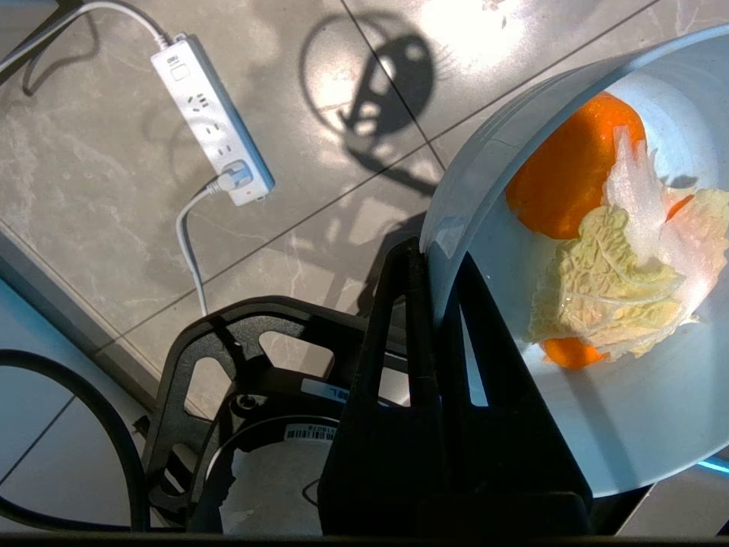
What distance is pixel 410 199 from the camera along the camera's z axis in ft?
2.27

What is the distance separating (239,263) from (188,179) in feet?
0.46

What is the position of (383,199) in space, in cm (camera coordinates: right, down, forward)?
(2.7, -10.4, 69.5)

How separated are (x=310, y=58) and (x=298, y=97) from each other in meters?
0.05

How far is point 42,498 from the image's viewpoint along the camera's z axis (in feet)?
2.07

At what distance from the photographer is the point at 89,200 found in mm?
726

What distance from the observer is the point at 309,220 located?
0.72 metres

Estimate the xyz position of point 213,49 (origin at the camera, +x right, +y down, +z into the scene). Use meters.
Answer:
(-0.188, -0.278, 0.622)

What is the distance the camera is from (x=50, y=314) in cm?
82.0

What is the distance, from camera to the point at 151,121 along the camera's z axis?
26.33 inches

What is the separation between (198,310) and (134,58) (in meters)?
0.37

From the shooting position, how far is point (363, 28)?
603 mm

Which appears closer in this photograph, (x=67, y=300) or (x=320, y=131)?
(x=320, y=131)

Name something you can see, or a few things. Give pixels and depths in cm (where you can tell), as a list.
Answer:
- white power strip (213,122): 63.3 cm
- scraps (613,251)

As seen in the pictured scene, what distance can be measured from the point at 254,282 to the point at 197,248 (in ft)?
0.32

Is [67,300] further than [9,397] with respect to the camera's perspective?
Yes

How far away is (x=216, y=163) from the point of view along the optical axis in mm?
653
